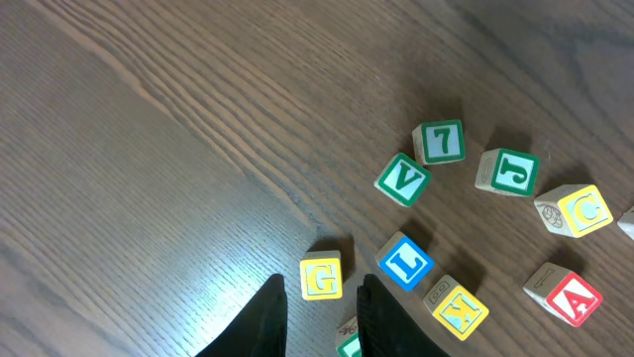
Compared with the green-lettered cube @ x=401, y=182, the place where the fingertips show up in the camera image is lower.
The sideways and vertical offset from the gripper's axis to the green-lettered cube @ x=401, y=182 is 2.4 inches right and 1.4 inches down.
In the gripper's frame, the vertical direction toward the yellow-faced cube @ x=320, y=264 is down.
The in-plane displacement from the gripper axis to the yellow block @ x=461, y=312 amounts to 4.1 inches right and 4.6 inches down.
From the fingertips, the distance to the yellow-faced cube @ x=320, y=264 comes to 5.8 inches.
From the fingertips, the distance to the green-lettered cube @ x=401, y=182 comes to 6.2 inches.
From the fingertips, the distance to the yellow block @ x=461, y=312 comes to 7.2 inches.
